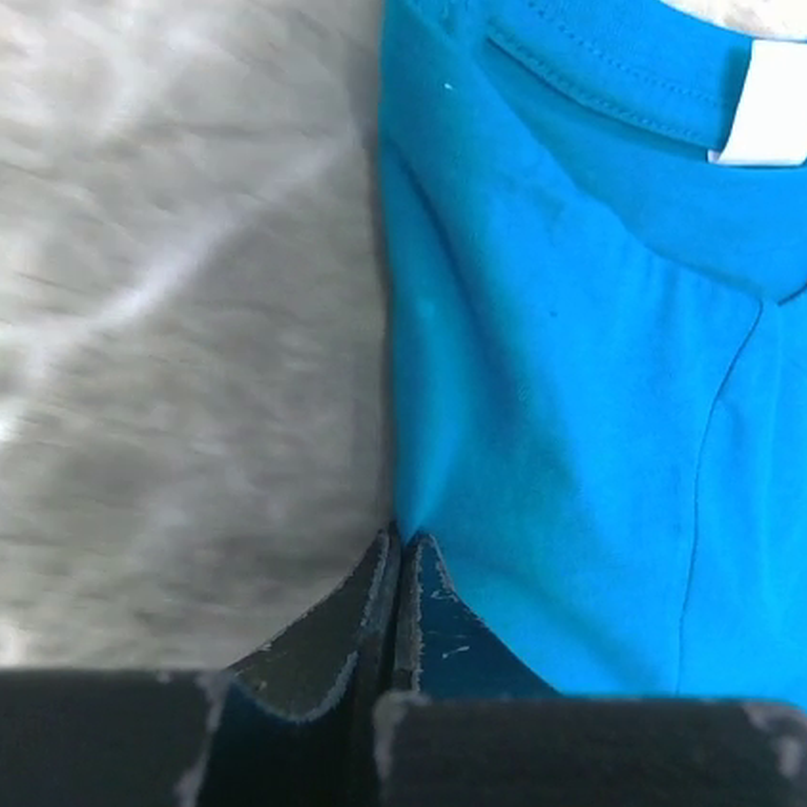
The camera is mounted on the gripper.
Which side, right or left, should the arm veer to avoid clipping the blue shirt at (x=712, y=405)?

left

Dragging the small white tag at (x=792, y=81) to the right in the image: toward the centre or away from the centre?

away from the centre

